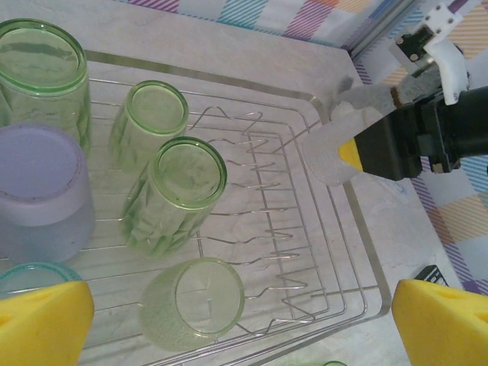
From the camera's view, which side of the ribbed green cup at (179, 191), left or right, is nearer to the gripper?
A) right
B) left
A) right
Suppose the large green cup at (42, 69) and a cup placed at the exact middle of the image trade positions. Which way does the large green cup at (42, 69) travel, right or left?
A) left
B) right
B) right
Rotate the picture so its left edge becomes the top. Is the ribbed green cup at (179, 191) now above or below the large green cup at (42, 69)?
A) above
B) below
B) below
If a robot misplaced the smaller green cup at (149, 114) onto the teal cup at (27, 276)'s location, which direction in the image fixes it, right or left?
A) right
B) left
A) right
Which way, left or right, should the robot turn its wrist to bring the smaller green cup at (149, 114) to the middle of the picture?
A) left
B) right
A) left
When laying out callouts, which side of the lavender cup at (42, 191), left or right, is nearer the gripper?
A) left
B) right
B) right
